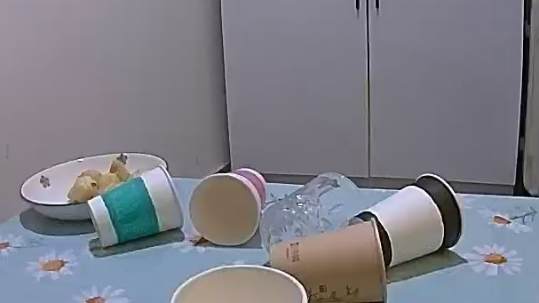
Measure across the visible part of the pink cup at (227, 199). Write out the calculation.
True size ≈ 7.8 cm
Endpoints: (227, 171), (227, 246)
Apparent size = 246 − 171 = 75 px
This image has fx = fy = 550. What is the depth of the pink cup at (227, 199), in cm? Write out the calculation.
Distance = focal length × true size / apparent size = 550 × 7.8 / 75 = 57.2 cm
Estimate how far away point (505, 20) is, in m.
1.58
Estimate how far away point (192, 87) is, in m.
1.69
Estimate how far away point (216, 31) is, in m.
1.82
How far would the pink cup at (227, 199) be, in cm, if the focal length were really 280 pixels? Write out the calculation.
Distance = focal length × true size / apparent size = 280 × 7.8 / 75 = 29.1 cm
